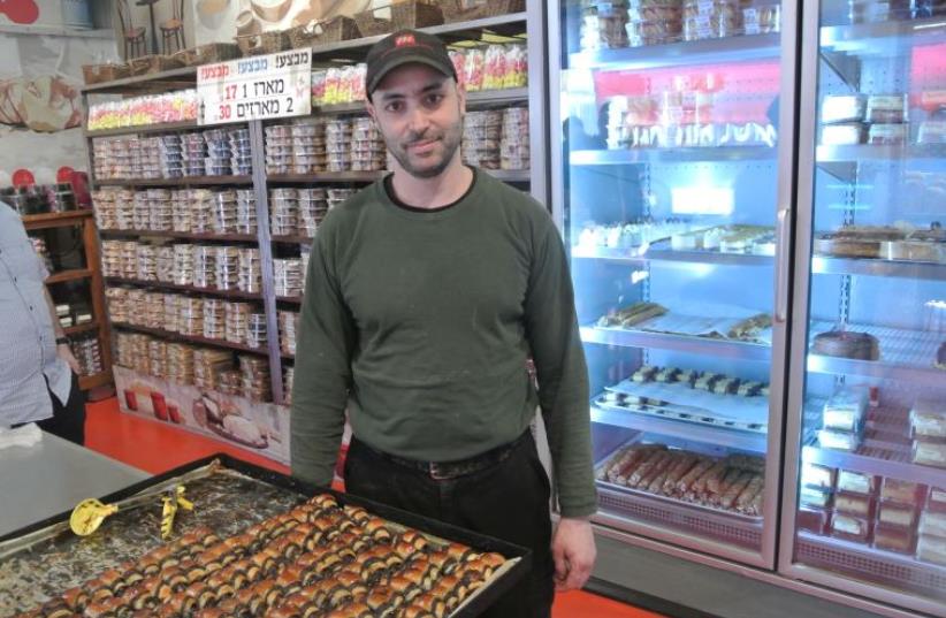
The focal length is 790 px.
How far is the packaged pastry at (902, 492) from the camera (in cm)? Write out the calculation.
Edges: (880, 488), (926, 496)
Real span ≈ 16.5 cm
Span in pixels = √((926 − 880)² + (496 − 488)²) = 47 px
Depth = focal length × real span / span in pixels = 790 × 16.5 / 47 = 277.3 cm
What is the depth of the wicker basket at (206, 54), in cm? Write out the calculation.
Edges: (171, 60), (239, 48)
Real span ≈ 39.6 cm
Span in pixels = √((239 − 171)² + (60 − 48)²) = 69 px
Depth = focal length × real span / span in pixels = 790 × 39.6 / 69 = 453.4 cm
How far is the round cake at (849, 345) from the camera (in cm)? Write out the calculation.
Edges: (812, 341), (879, 348)
Real span ≈ 23.8 cm
Span in pixels = √((879 − 812)² + (348 − 341)²) = 67 px
Depth = focal length × real span / span in pixels = 790 × 23.8 / 67 = 280.6 cm
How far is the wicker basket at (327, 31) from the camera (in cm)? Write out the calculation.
Edges: (288, 37), (357, 25)
Real span ≈ 35.4 cm
Span in pixels = √((357 − 288)² + (37 − 25)²) = 70 px
Depth = focal length × real span / span in pixels = 790 × 35.4 / 70 = 399.5 cm
